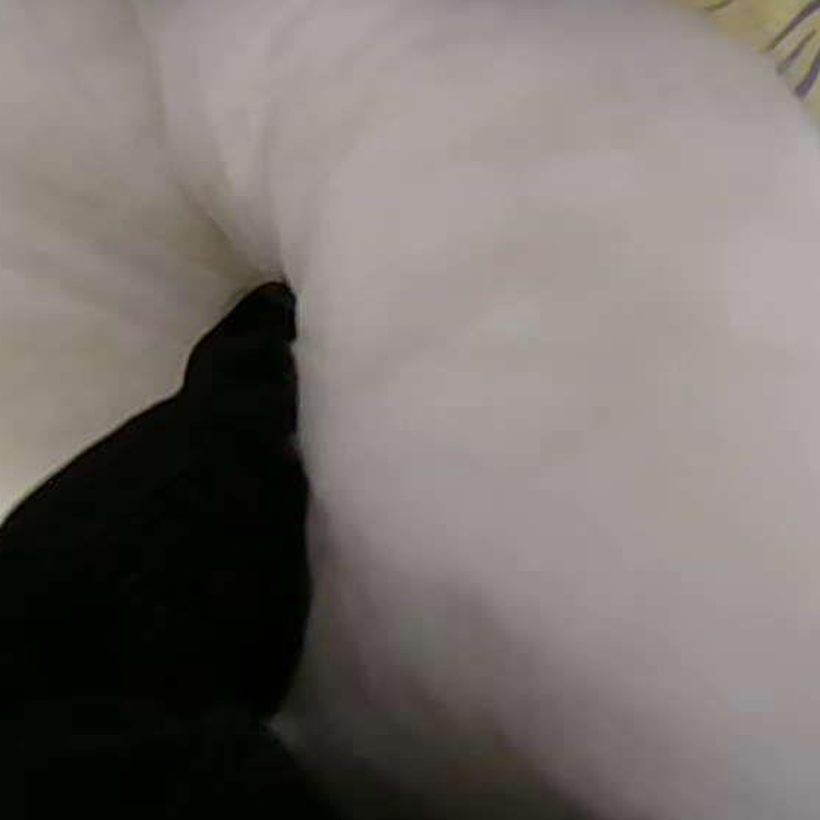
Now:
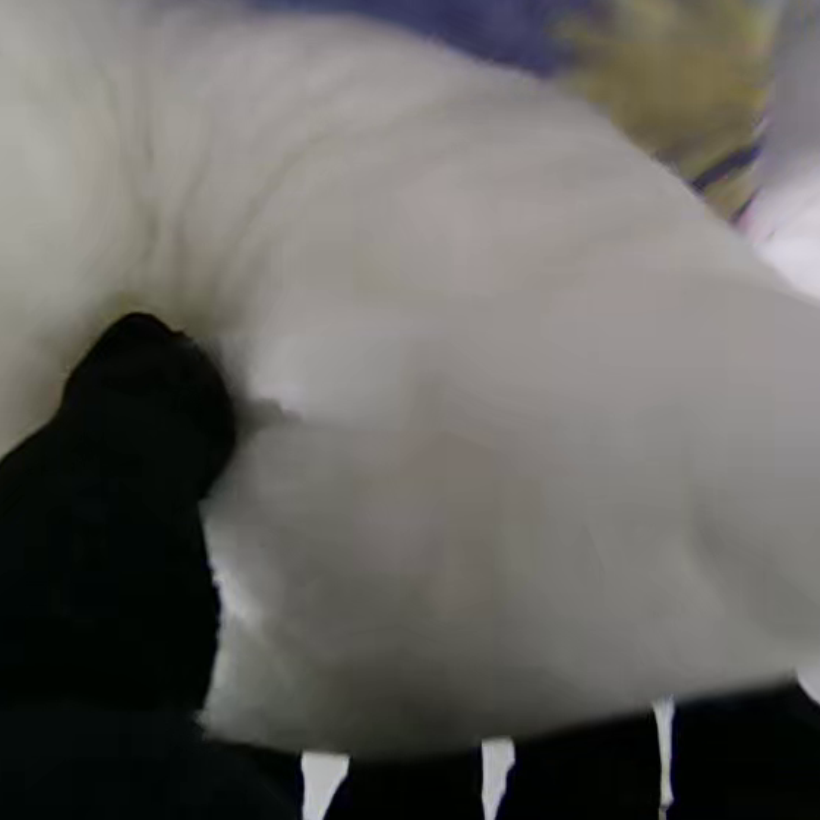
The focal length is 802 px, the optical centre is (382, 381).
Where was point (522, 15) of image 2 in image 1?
moved
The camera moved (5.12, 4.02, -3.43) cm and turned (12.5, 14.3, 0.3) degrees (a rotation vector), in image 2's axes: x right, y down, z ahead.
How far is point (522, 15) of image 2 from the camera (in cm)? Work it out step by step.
In image 1: it moved, so can't triangulate
Estimated depth ≈ 11.9 cm
